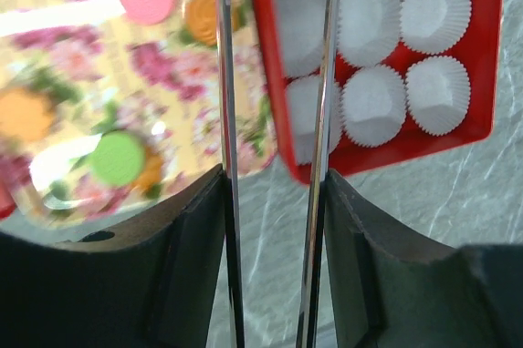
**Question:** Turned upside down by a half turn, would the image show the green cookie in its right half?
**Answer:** yes

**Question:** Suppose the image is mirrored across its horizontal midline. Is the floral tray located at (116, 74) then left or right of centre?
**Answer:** left

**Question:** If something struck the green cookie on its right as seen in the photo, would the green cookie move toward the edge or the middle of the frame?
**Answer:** the edge

